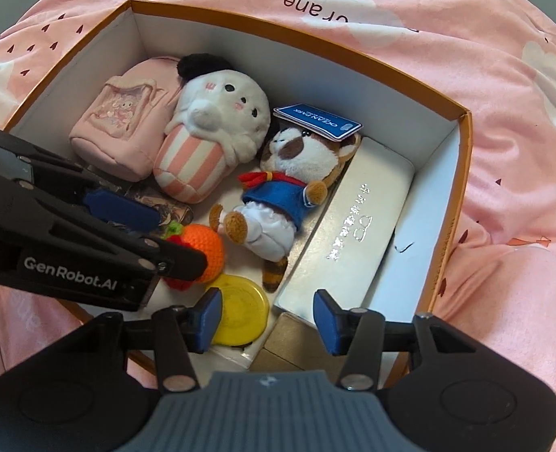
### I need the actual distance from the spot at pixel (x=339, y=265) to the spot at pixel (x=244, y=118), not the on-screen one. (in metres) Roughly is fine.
approx 0.13 m

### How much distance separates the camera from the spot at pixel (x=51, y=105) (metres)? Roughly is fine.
It's about 0.18 m away.

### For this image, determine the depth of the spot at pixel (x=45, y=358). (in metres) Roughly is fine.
Roughly 0.05 m.

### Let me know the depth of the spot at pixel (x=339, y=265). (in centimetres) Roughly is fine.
Roughly 21 cm from the viewpoint.

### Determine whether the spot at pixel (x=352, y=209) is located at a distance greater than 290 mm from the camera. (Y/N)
N

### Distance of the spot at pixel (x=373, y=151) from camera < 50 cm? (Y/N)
Y

